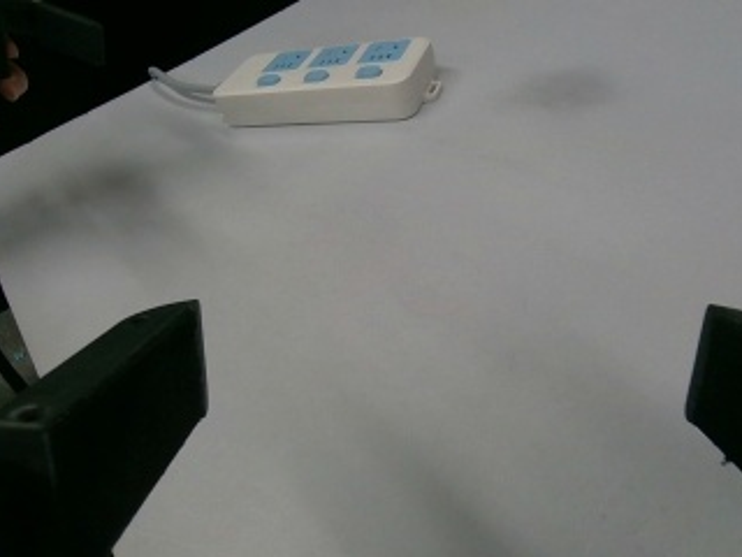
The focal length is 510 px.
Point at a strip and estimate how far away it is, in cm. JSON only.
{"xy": [325, 82], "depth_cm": 34.5}
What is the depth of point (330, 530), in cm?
17.4
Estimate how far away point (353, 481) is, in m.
0.183
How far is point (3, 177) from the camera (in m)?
0.454
